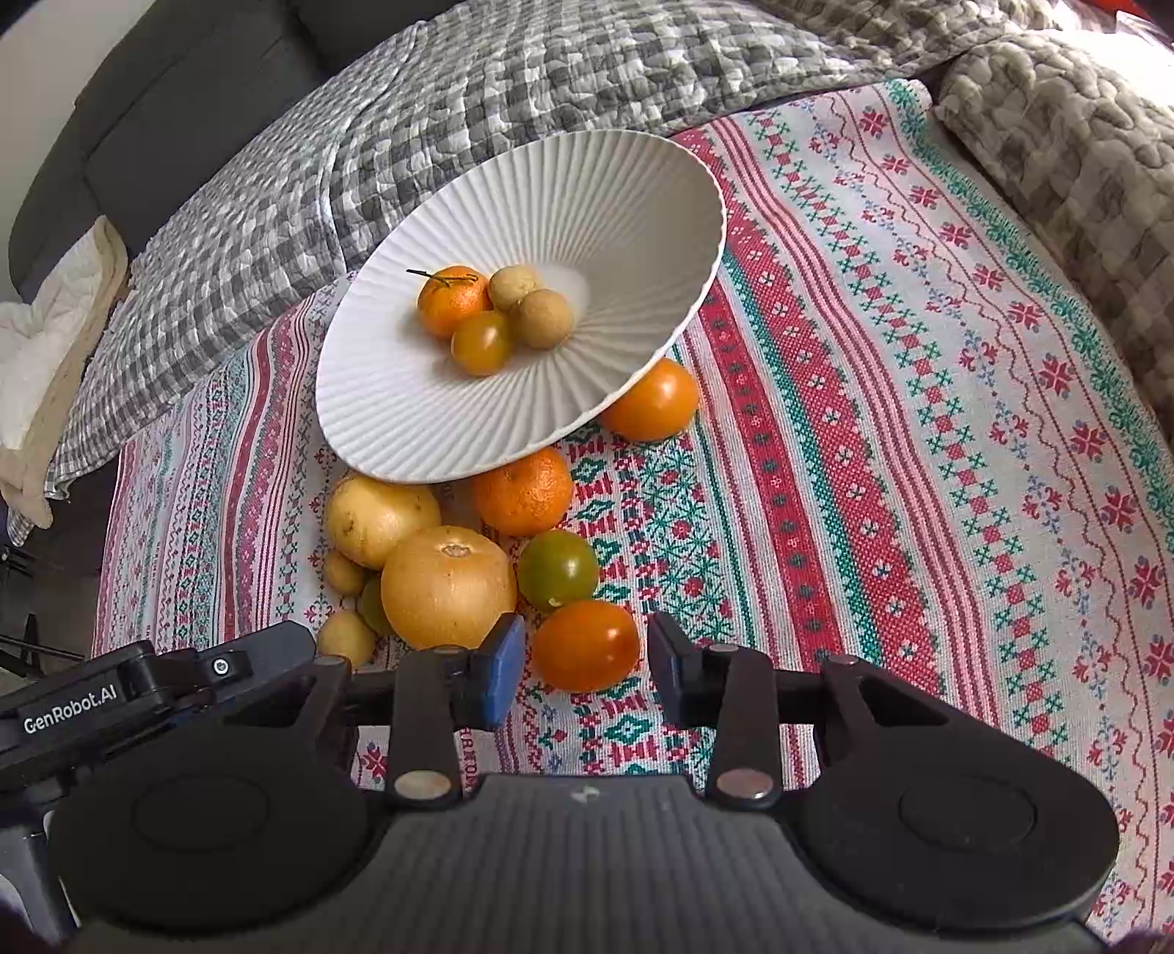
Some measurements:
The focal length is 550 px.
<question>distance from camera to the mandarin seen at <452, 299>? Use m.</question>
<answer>I'd say 0.240 meters.</answer>
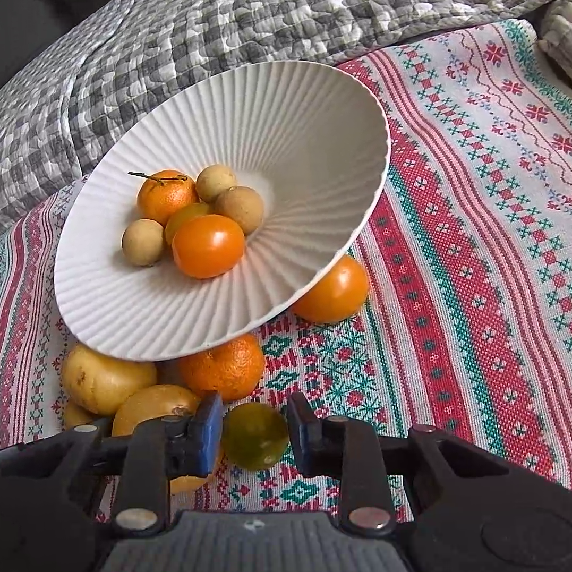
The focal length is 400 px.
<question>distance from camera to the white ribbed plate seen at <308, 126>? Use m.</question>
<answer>I'd say 0.206 meters.</answer>
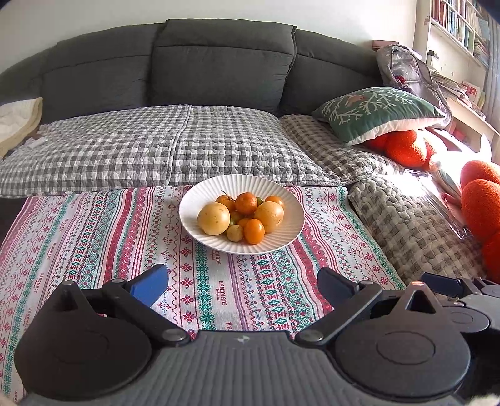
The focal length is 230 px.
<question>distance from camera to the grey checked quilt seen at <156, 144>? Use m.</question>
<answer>I'd say 0.500 meters.</answer>
